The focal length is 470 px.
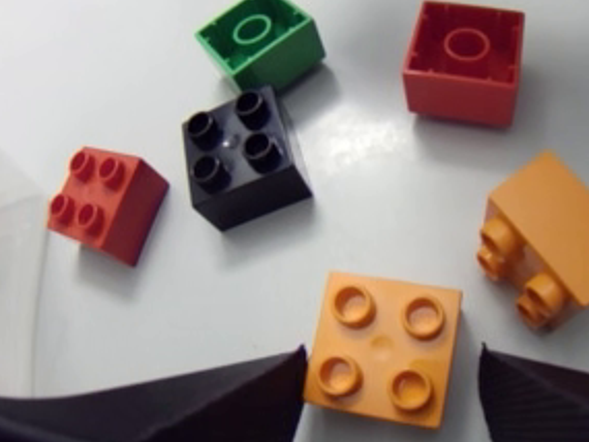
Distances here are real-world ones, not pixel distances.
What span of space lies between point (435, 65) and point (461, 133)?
0.023 meters

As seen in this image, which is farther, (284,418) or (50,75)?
(50,75)

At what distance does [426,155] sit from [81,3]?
0.231 metres

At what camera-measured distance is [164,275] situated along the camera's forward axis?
147 millimetres

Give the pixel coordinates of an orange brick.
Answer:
[379, 348]

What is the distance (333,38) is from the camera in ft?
0.539

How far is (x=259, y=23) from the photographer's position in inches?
5.94

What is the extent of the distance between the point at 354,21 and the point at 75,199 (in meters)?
0.118

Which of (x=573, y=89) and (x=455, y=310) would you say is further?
(x=573, y=89)

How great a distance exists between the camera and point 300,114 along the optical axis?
0.506ft

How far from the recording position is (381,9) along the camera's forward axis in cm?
16.4

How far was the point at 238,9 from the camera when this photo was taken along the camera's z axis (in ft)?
0.507

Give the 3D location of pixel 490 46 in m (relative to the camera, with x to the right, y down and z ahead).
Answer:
(0.057, -0.054, 0.126)

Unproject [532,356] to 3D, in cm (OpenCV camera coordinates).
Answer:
(5.9, 3.5, 10.4)

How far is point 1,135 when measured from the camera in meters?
0.215

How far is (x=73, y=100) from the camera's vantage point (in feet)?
0.659

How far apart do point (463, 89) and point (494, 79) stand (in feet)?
0.044

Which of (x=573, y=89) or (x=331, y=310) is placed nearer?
(x=331, y=310)
